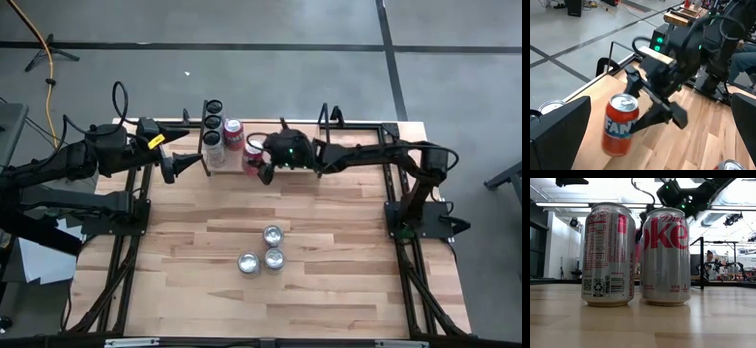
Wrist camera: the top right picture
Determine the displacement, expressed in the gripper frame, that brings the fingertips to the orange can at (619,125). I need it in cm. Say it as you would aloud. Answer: Left by five centimetres, then down by fourteen centimetres, then forward by seventeen centimetres.
